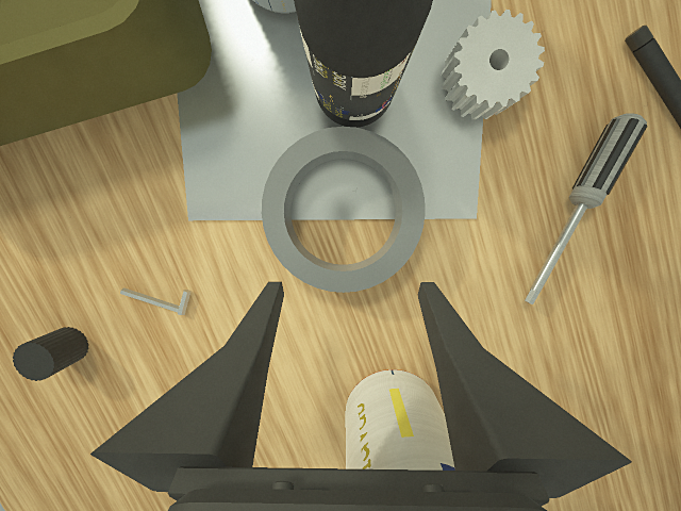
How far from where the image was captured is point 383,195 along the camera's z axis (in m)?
0.196

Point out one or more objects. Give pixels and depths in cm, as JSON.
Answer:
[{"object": "gear", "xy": [504, 53], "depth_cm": 16.3}, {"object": "cap", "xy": [50, 353], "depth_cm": 19.0}, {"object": "pen", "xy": [657, 68], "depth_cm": 17.6}, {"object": "bottle", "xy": [359, 52], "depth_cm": 10.5}, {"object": "can", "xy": [396, 425], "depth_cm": 15.8}, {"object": "hex key", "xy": [161, 302], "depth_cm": 20.7}]

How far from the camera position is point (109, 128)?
0.632 ft

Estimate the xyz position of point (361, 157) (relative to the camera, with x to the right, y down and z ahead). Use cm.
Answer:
(1.3, -6.4, 17.8)

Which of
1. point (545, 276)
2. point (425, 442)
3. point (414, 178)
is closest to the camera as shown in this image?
point (425, 442)

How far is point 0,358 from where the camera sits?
220mm

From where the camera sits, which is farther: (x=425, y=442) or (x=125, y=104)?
(x=125, y=104)

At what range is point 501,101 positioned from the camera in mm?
166

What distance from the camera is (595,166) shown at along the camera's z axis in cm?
18.0

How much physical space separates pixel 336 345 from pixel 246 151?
159 millimetres

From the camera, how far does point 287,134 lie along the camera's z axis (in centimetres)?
19.1

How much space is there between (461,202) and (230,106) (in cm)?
17.5

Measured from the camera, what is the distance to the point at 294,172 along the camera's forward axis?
0.171 meters

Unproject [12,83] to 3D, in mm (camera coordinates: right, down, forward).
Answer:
(-170, -89, 141)

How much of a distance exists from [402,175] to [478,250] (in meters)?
0.085

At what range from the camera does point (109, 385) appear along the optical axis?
22.3 centimetres

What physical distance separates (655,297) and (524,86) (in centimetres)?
19.0

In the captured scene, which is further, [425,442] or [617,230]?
[617,230]
